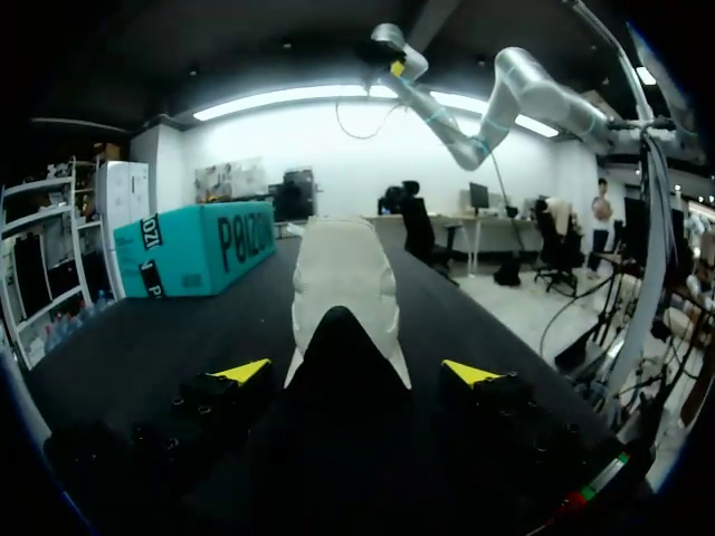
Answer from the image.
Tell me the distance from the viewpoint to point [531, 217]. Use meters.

3.137 meters

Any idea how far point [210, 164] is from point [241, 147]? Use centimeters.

58.6 centimeters

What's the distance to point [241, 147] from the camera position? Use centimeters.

281.0 centimeters

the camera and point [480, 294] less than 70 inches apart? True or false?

false

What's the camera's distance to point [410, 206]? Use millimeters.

2157 millimeters

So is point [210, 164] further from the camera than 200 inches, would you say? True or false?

false

